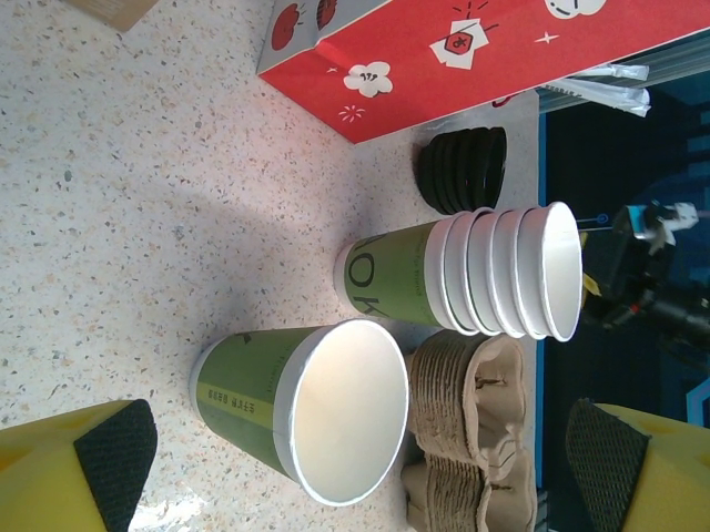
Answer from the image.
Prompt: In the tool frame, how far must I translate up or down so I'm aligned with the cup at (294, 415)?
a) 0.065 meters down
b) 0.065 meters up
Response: a) 0.065 meters down

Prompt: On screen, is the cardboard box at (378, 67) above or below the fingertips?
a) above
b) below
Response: a) above

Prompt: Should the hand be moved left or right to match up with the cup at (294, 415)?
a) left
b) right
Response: a) left

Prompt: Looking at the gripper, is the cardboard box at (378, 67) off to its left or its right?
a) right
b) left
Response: a) right

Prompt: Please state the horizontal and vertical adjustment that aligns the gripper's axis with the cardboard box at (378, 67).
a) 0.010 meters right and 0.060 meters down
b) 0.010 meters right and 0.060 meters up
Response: b) 0.010 meters right and 0.060 meters up

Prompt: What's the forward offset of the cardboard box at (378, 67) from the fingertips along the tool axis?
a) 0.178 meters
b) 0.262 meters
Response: b) 0.262 meters

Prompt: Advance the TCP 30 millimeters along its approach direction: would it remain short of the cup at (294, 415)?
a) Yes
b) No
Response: a) Yes

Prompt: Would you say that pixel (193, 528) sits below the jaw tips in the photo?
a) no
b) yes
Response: b) yes

